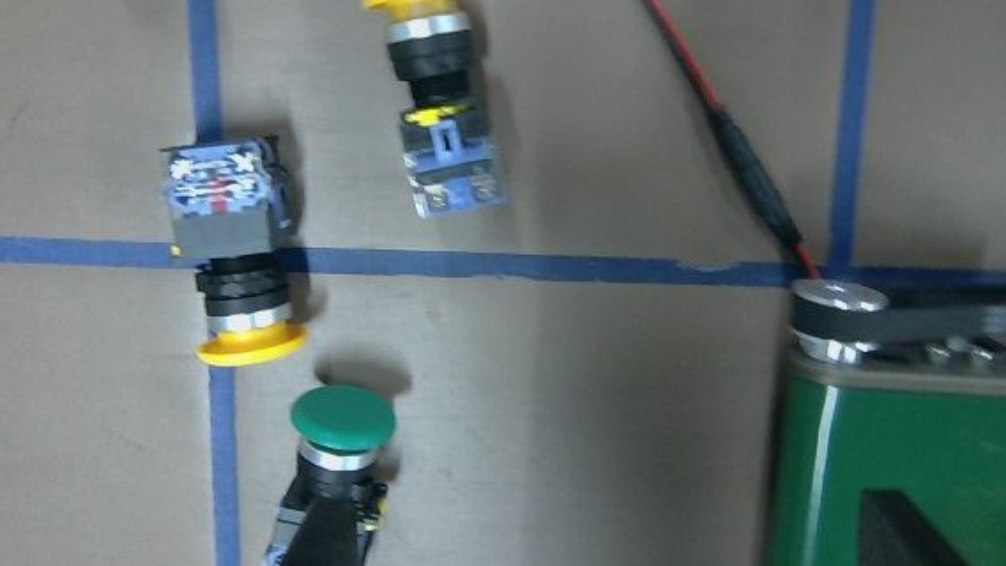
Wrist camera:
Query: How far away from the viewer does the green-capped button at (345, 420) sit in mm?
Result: 298 mm.
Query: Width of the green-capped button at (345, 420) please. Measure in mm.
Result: 37 mm.
